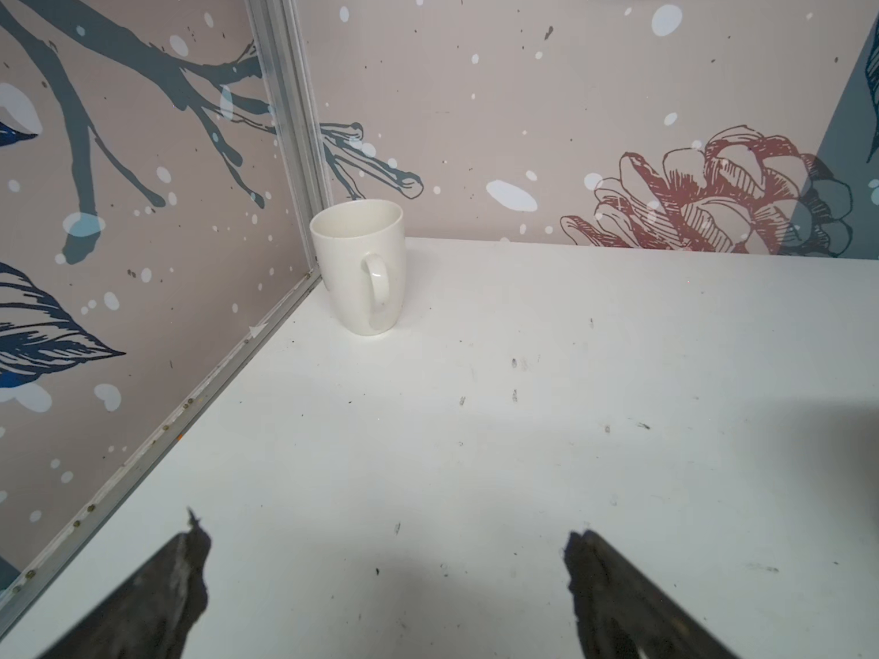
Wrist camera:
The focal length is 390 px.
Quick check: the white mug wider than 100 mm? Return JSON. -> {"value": false}
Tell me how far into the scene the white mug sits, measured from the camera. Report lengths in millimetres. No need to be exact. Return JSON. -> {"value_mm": 322}
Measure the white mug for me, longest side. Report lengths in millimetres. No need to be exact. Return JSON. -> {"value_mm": 120}
